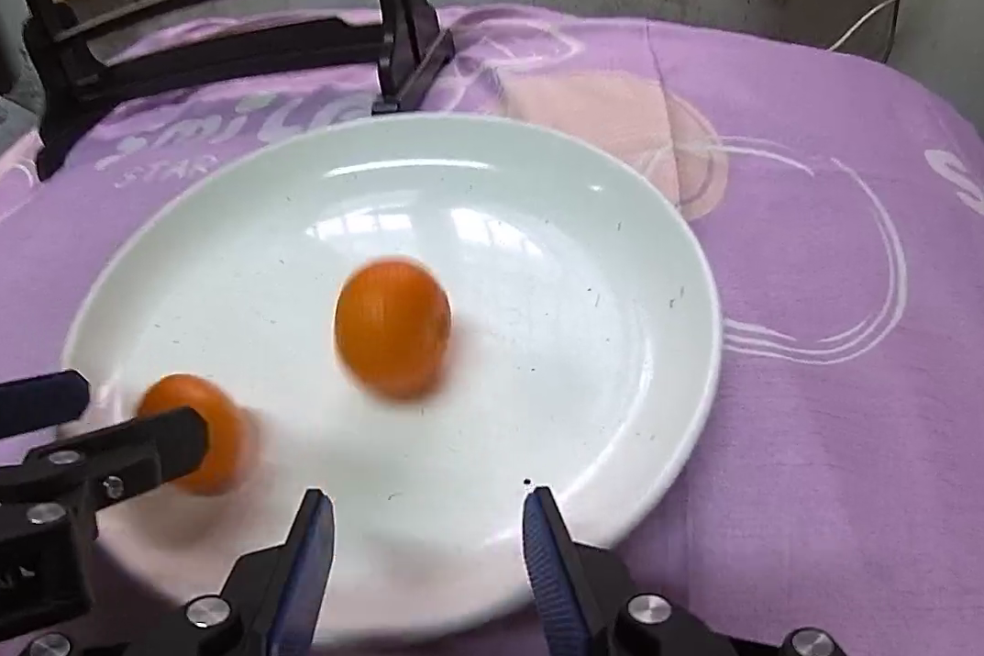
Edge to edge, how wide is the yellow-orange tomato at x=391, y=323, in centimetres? 3.9cm
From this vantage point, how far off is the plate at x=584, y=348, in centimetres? 20.1cm
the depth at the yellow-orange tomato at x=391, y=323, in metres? 0.181m
